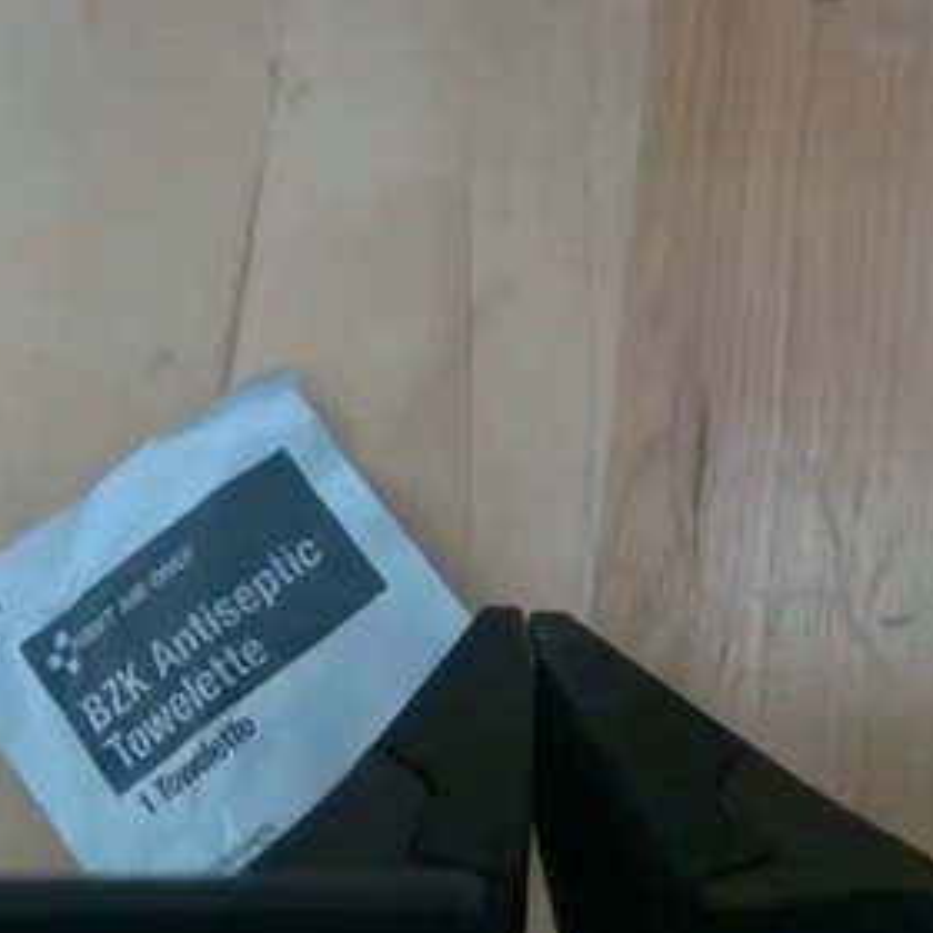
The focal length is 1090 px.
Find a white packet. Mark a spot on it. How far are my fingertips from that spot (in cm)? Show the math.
Where the fingertips would meet: pixel (528, 646), depth ~ 10.9 cm
White packet: pixel (204, 631), depth ~ 12.0 cm
Ahead = object depth - fingertip depth = 12.0 - 10.9 = 1.1 cm
Right of the fingertips ~ -3.5 cm
Down from the fingertips ~ 0.0 cm
Straight-line distance = sqrt(ahead**2 + right**2 + down**2) = sqrt(1.1**2 + (-3.5)**2 + 0.0**2) = 3.7 cm
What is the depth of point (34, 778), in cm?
11.8
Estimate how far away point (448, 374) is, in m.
0.123
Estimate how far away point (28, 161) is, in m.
0.129
